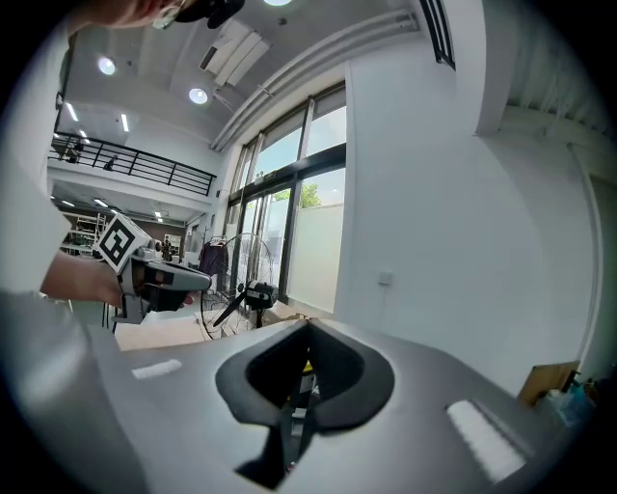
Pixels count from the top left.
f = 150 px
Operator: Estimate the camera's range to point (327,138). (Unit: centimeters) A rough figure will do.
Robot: 174 cm.
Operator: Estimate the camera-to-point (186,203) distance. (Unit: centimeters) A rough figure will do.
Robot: 328 cm.
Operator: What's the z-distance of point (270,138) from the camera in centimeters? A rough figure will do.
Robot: 274 cm.
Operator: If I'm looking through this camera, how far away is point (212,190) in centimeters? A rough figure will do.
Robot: 381 cm.
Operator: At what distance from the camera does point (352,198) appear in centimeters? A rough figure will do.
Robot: 114 cm.
